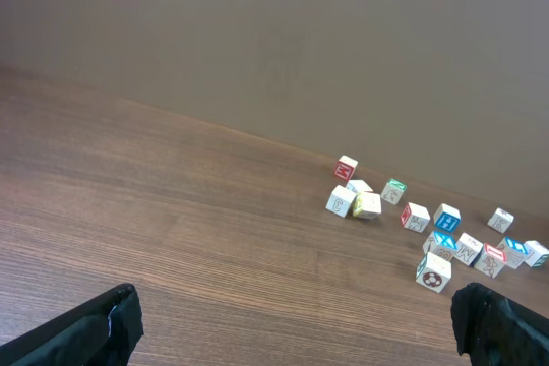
To measure how far the pale wooden cube near 431,275 is from the gripper, holding the tape's zero end at the gripper, which way would the tape run as seen from the camera, right or left?
right

In an image editor, if I drag the gripper horizontally until it overlaps the pale wooden cube near 431,275, which direction, left or right, do I drag?
right

